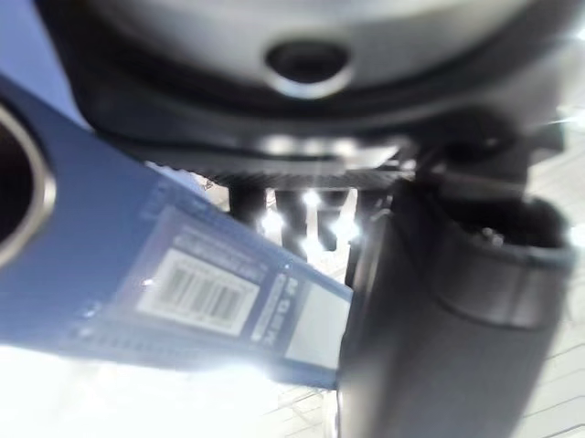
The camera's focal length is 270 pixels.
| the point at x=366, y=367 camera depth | 6.5 centimetres |
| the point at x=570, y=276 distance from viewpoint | 4.6 centimetres |
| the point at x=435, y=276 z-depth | 4.7 centimetres |
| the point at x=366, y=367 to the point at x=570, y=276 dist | 4.3 centimetres |
